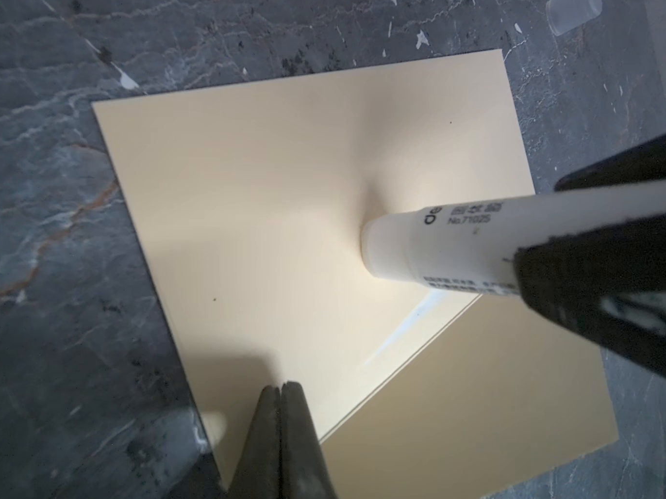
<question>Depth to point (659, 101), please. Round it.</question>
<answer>about 46 cm</answer>
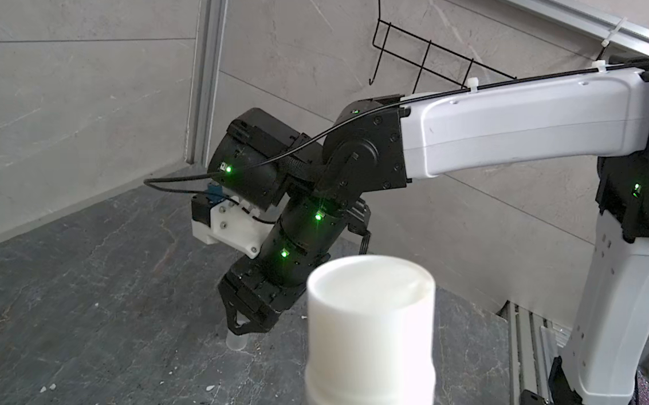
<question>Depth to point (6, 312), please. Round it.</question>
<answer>about 47 cm</answer>
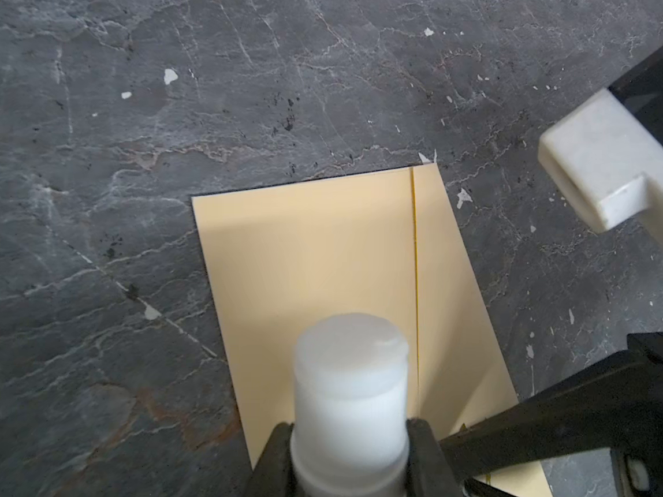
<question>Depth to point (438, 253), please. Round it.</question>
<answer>about 17 cm</answer>
